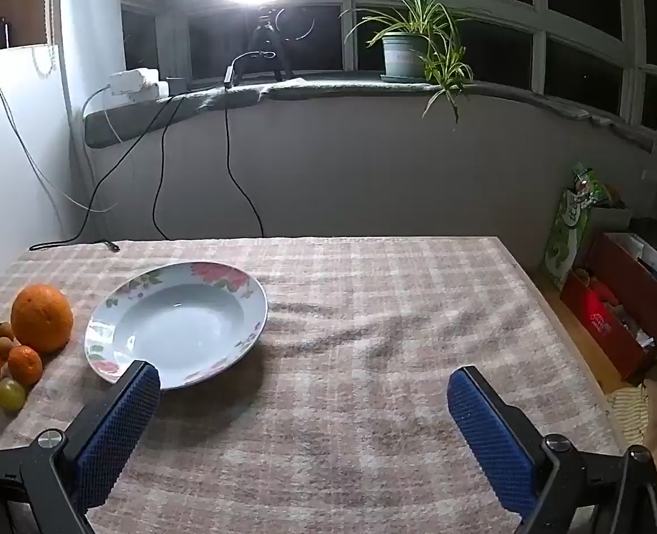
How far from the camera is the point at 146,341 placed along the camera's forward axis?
0.968 ft

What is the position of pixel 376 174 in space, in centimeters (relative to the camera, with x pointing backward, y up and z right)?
(-69.9, 19.0, 10.1)

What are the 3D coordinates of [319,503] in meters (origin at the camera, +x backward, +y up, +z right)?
(-0.182, -0.148, -0.003)

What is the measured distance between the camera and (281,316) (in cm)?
34.1

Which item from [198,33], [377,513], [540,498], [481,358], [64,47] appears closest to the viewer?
[540,498]

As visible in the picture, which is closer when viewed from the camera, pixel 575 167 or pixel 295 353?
pixel 295 353

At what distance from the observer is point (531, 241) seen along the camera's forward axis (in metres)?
0.801

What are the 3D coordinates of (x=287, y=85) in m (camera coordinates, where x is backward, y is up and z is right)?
(-0.604, 0.349, -0.073)

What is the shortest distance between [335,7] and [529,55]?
89.0cm

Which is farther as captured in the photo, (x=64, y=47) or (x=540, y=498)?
(x=64, y=47)

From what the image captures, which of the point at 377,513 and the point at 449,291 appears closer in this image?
the point at 377,513

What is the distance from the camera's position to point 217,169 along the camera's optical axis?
2.220 feet

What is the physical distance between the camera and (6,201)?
424mm

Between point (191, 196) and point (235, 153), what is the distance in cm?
13.8

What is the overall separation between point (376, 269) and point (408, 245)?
0.077m

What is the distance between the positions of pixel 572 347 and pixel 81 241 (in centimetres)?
93.2

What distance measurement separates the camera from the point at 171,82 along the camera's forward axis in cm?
61.4

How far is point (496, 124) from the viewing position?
2.105 ft

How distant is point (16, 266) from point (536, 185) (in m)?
1.087

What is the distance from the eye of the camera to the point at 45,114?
501 millimetres

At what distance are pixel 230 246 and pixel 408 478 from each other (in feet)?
1.194

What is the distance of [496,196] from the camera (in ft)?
2.400

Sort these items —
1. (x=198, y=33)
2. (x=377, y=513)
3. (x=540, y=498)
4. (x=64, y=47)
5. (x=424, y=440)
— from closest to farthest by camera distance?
(x=540, y=498) → (x=377, y=513) → (x=424, y=440) → (x=64, y=47) → (x=198, y=33)
